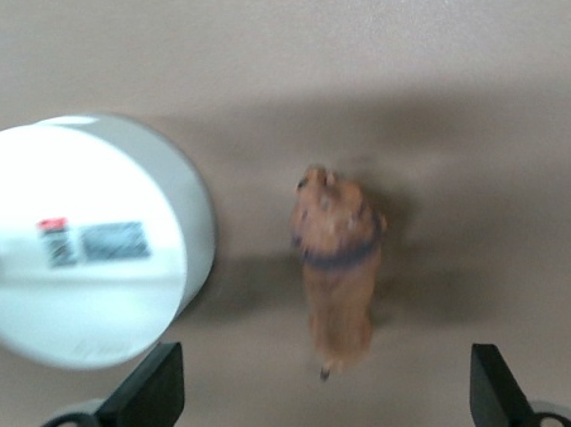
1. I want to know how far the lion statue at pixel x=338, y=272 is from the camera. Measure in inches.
6.9
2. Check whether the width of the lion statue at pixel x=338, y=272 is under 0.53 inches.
no
